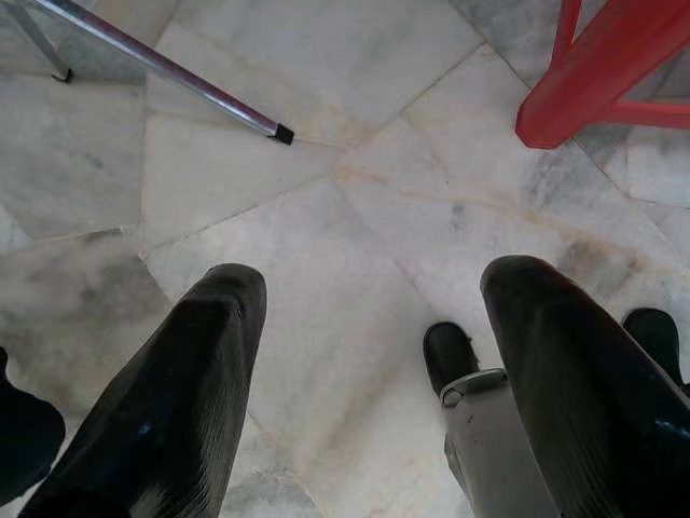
What distance is pixel x=391, y=254 from the camera at?
1. 66 cm
2. 93 cm
1
What distance is pixel x=330, y=452 from the camera at?
1. 17 cm
2. 130 cm
3. 66 cm
4. 33 cm
3
What distance is pixel x=261, y=219 from the camera at?
1. 68 cm
2. 101 cm
3. 151 cm
1
What distance is pixel x=389, y=28 from the camera at?
1. 113 cm
2. 67 cm
2
What distance is pixel x=554, y=26 from the camera at?
1. 123 cm
2. 35 cm
3. 66 cm
4. 230 cm
3
What distance is pixel x=167, y=225 from the camera at?
1. 70 cm
2. 108 cm
3. 264 cm
4. 169 cm
1
